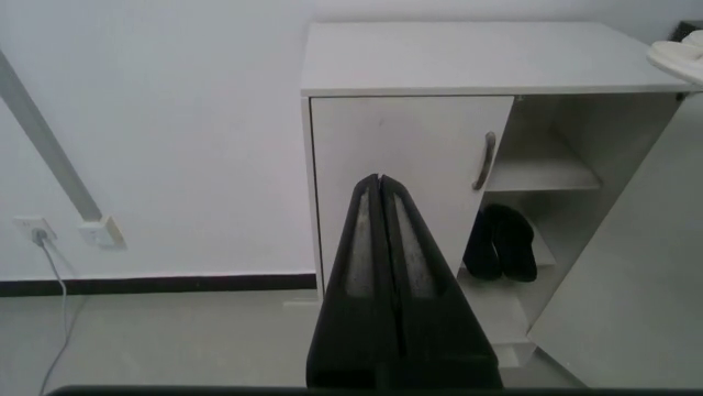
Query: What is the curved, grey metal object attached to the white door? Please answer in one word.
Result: Handle
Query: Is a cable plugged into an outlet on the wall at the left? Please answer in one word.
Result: Yes
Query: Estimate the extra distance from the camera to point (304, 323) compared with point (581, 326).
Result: 316 mm
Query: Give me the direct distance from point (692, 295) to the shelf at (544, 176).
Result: 318 mm
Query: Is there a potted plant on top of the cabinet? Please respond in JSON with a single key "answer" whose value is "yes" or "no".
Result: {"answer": "no"}
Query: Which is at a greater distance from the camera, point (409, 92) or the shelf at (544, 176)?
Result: the shelf at (544, 176)
